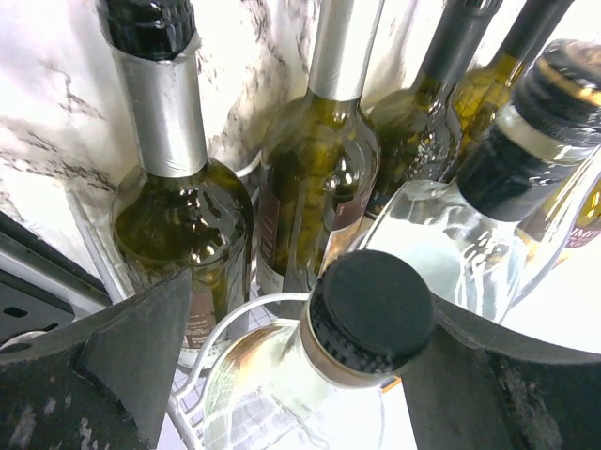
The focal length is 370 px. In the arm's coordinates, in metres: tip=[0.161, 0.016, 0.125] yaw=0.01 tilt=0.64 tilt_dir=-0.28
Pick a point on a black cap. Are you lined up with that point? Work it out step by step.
Black cap: pixel (370, 307)
Where the gripper would land if lowered vertically: (216, 180)
Offset right in the picture ≈ -0.001 m
Offset up in the picture ≈ 0.058 m (measured parallel to the ground, though from here the point appears below the landing spot)
Picture right, in the arm's axes = (cos(yaw), sin(yaw)) = (cos(0.01), sin(0.01)) = (1.000, 0.010)
Picture up, in the arm's axes = (-sin(yaw), cos(yaw)) = (-0.010, 1.000)
Move = offset right * picture right + offset up * picture up = -0.001 * (1.000, 0.010) + 0.058 * (-0.010, 1.000) = (-0.002, 0.058) m
New position = tip + move = (0.161, 0.016) + (-0.002, 0.058) = (0.159, 0.074) m
Length of the move = sqrt((-0.002)^2 + 0.058^2) = 0.058 m
Lined up (within 0.02 m)? 0.058 >= 0.02, so no
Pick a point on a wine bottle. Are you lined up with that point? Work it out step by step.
Wine bottle: pixel (182, 208)
Where the gripper would land if lowered vertically: (216, 180)
Offset right in the picture ≈ -0.021 m
Offset up in the picture ≈ 0.001 m
Picture right, in the arm's axes = (cos(yaw), sin(yaw)) = (cos(0.01), sin(0.01)) = (1.000, 0.010)
Picture up, in the arm's axes = (-sin(yaw), cos(yaw)) = (-0.010, 1.000)
Move = offset right * picture right + offset up * picture up = -0.021 * (1.000, 0.010) + 0.001 * (-0.010, 1.000) = (-0.021, 0.001) m
New position = tip + move = (0.161, 0.016) + (-0.021, 0.001) = (0.140, 0.017) m
Length of the move = sqrt((-0.021)^2 + 0.001^2) = 0.021 m
Lined up (within 0.02 m)? 0.021 >= 0.02, so no
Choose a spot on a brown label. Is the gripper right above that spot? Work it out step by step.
Brown label: pixel (201, 322)
Where the gripper would land if lowered vertically: (216, 180)
Offset right in the picture ≈ -0.044 m
Offset up in the picture ≈ -0.079 m
Picture right, in the arm's axes = (cos(yaw), sin(yaw)) = (cos(0.01), sin(0.01)) = (1.000, 0.010)
Picture up, in the arm's axes = (-sin(yaw), cos(yaw)) = (-0.010, 1.000)
Move = offset right * picture right + offset up * picture up = -0.044 * (1.000, 0.010) + (-0.079) * (-0.010, 1.000) = (-0.043, -0.079) m
New position = tip + move = (0.161, 0.016) + (-0.043, -0.079) = (0.118, -0.063) m
Length of the move = sqrt((-0.043)^2 + (-0.079)^2) = 0.090 m
Lined up (within 0.02 m)? 0.090 >= 0.02, so no
